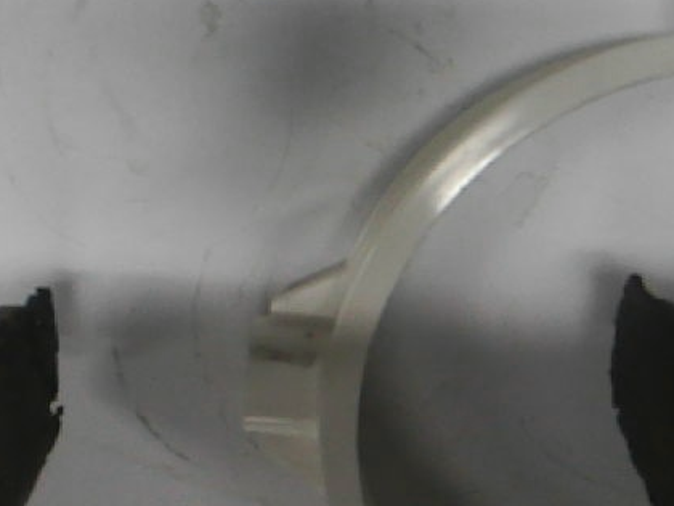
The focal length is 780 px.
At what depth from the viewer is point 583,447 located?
0.14 meters

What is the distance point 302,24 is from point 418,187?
0.113ft

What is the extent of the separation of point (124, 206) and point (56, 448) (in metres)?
0.04

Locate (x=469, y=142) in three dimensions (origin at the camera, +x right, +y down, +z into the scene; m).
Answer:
(0.020, -0.017, 0.120)

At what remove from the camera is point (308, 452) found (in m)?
0.13

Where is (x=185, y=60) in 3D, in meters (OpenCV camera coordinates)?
(-0.026, -0.033, 0.131)

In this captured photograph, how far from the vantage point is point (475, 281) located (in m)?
0.14

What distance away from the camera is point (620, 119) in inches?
5.28

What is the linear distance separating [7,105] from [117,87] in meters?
0.02

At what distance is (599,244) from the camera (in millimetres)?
137

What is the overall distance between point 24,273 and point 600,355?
10.0 centimetres

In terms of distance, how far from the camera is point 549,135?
0.13m

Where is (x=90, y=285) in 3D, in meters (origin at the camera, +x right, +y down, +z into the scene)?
(-0.042, 0.005, 0.137)

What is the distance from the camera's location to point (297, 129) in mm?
133

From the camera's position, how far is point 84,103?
0.432 feet

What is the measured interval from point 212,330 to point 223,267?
0.01m

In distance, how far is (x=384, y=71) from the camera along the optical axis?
132 millimetres
